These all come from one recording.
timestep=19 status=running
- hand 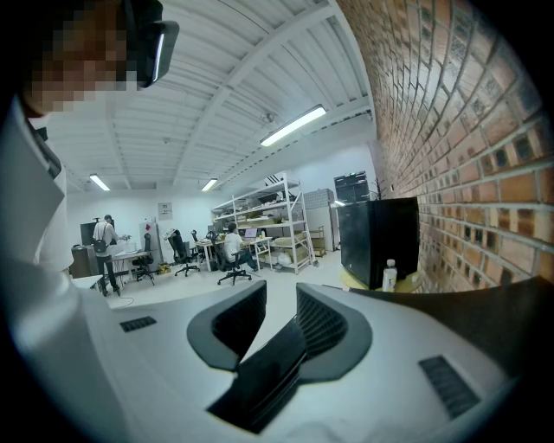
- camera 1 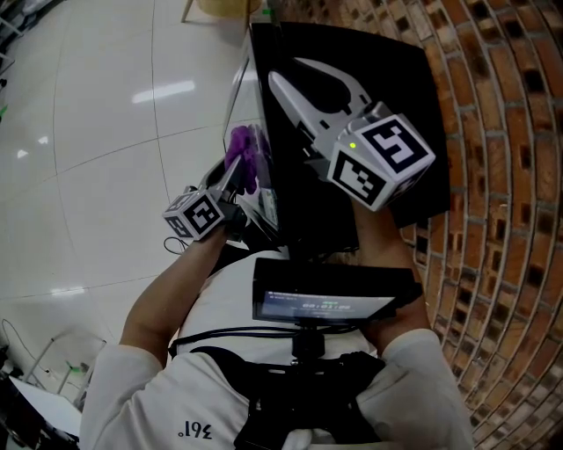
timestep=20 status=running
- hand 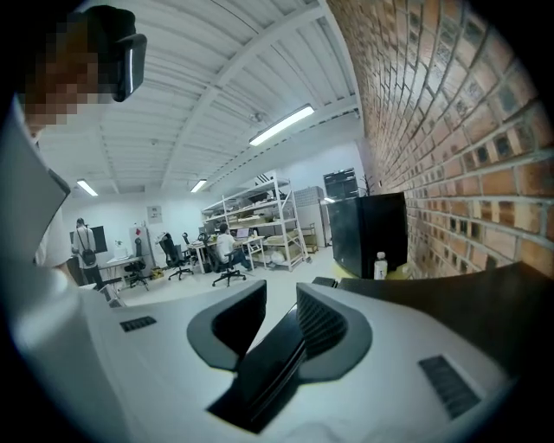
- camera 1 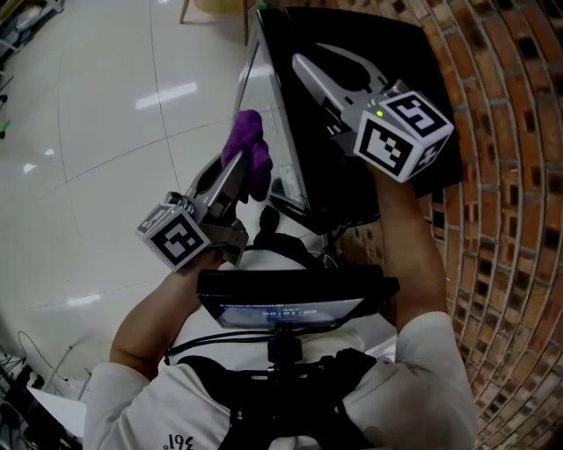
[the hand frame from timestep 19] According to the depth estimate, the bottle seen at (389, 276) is 50 cm from the camera.
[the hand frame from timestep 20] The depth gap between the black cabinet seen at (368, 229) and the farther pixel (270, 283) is 159 cm.
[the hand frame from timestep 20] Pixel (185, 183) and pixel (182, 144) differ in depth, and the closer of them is pixel (182, 144).
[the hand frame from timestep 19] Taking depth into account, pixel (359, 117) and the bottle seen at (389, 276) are 279 cm apart.
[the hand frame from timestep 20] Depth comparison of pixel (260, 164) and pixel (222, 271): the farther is pixel (260, 164).
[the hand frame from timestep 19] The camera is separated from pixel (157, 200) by 339 cm.
